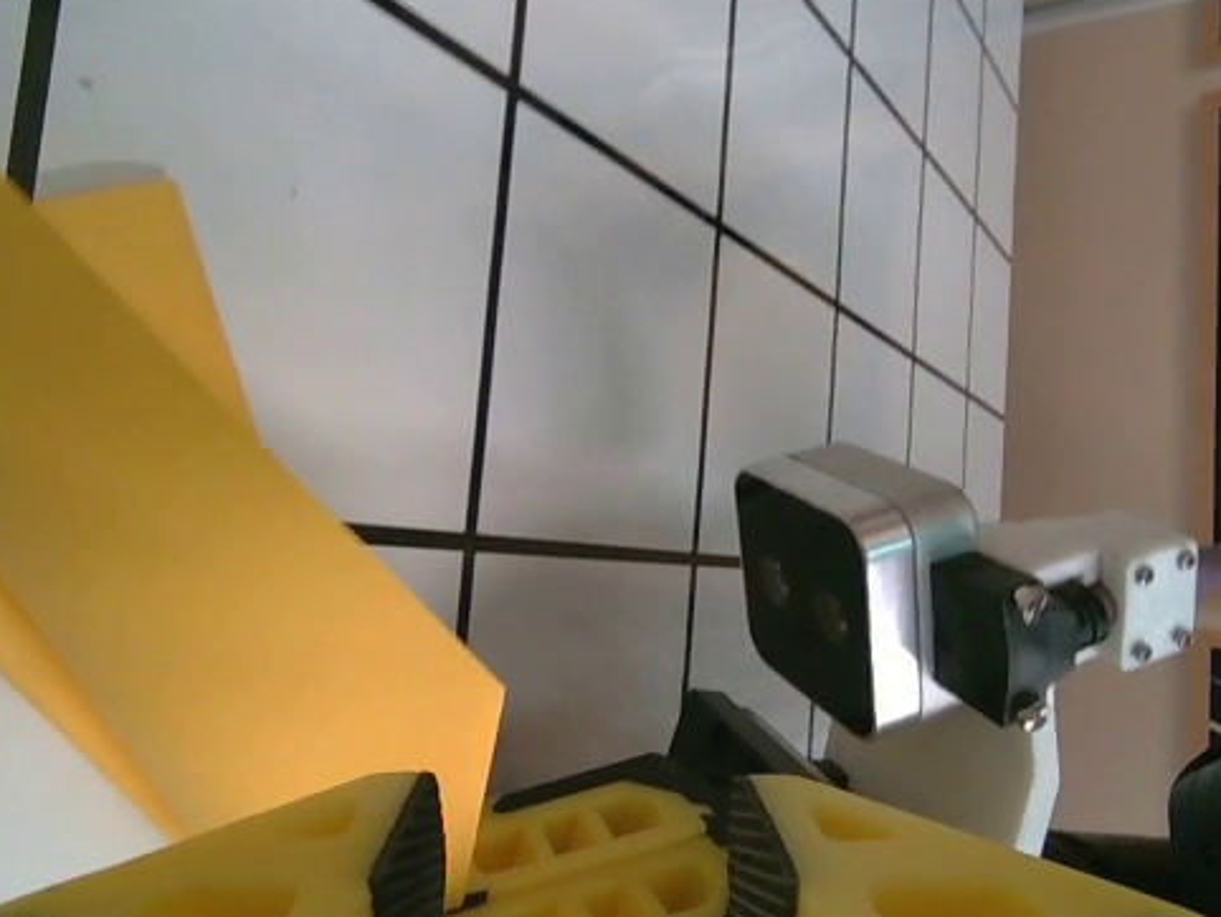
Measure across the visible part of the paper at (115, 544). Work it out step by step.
Real size: about 3.6 cm
Endpoints: (36, 623), (238, 424)
Size in pixels = sqrt((238 - 36)^2 + (623 - 424)^2) = 284 px
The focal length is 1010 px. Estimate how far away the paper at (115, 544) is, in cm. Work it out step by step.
Distance from the camera = focal length * real size / size in pixels = 1010 * 3.6 / 284 = 12.8 cm
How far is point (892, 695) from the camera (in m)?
0.163
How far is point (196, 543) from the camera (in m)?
0.131
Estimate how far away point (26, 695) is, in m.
0.136
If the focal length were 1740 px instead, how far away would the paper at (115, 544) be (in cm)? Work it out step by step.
Distance from the camera = focal length * real size / size in pixels = 1740 * 3.6 / 284 = 22.1 cm
